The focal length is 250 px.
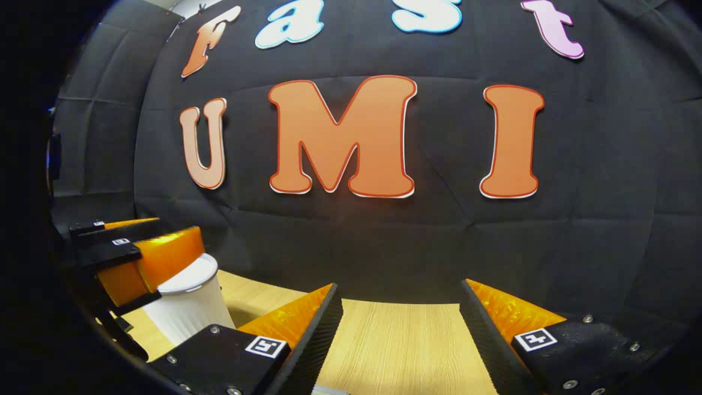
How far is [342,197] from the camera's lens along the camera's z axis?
0.48 m

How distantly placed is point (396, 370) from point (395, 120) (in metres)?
0.53

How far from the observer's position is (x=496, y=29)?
0.31m

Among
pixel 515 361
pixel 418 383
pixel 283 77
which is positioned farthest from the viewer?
pixel 283 77

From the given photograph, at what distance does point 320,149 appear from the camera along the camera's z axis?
18.30 inches

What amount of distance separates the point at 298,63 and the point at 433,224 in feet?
1.52

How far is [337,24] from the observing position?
388 millimetres

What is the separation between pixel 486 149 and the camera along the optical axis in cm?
39.1

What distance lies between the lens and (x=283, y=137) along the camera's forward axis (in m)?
0.48

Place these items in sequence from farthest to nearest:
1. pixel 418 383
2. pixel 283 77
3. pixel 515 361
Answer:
pixel 283 77, pixel 418 383, pixel 515 361

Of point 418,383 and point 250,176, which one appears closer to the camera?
point 418,383

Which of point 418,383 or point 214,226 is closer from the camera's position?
point 418,383

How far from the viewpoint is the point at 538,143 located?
0.36 meters

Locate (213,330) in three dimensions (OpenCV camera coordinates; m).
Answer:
(-0.061, 0.062, 0.077)

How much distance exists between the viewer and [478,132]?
1.268 ft

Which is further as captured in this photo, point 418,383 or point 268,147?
point 268,147

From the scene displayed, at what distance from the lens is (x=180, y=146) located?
0.55m

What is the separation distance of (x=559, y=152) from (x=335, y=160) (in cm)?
44.3

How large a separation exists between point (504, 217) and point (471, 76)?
31.1 centimetres

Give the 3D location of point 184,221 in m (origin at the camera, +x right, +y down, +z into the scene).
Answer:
(-0.475, 0.076, 0.580)

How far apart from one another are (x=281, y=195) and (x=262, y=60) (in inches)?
13.86

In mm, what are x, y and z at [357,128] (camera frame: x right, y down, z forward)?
(10, -144, 435)

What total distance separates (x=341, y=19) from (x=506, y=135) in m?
0.42
